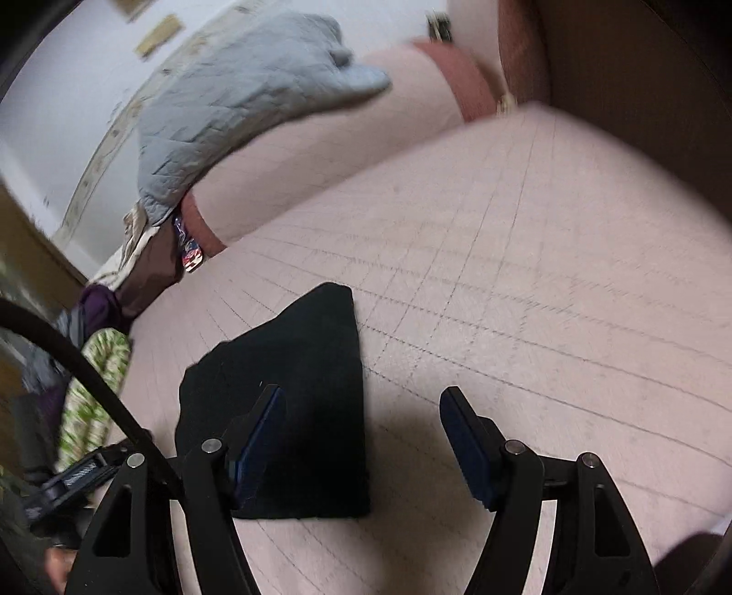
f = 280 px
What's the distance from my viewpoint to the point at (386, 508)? 15 centimetres
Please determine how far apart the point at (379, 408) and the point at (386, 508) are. 8 centimetres
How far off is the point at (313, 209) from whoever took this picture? 47 centimetres
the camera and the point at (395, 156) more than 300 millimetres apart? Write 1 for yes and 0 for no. 1
